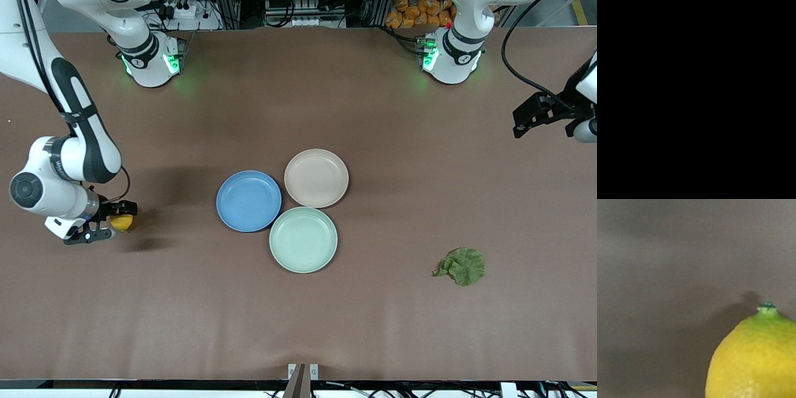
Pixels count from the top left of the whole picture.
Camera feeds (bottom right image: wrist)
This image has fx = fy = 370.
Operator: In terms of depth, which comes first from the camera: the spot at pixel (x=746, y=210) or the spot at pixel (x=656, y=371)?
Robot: The spot at pixel (x=746, y=210), it seems.
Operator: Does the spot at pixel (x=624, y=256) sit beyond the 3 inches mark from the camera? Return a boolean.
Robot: True
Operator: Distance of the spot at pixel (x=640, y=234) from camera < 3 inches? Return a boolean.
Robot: False
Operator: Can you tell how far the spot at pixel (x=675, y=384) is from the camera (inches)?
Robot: Maybe 8.5 inches.
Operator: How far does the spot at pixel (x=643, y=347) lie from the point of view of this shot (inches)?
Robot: Roughly 8.4 inches.
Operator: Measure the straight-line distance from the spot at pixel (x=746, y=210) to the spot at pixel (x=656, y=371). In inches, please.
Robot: Roughly 4.0 inches in a straight line.
